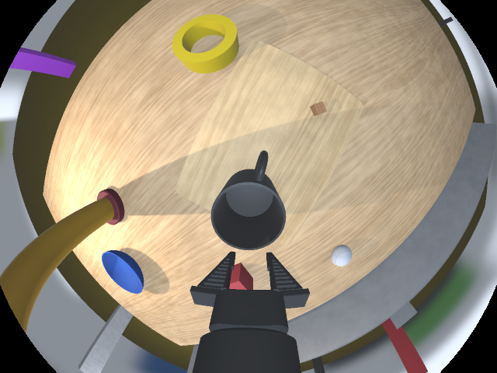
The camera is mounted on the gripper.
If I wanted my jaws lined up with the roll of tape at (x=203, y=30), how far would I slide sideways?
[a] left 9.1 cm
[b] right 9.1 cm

[a]

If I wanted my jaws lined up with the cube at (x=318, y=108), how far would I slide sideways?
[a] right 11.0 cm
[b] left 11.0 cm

[a]

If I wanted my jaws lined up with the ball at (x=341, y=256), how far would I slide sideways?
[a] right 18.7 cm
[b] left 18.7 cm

[a]

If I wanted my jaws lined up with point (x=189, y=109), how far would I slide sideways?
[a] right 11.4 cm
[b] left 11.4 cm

[b]

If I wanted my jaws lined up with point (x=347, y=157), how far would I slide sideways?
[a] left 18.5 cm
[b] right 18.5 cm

[b]

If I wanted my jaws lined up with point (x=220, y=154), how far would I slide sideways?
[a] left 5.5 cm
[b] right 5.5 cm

[a]

